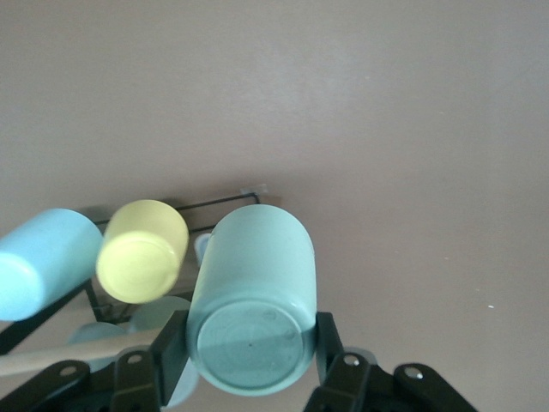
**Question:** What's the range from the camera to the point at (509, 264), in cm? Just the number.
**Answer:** 43.1

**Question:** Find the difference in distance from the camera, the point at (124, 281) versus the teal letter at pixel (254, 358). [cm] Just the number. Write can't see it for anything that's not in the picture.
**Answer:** can't see it

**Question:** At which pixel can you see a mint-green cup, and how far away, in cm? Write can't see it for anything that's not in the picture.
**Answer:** (252, 301), 13.4cm

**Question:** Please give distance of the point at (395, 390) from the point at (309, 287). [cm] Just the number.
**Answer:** 6.0

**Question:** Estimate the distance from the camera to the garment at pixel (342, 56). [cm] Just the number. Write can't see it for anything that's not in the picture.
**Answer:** can't see it

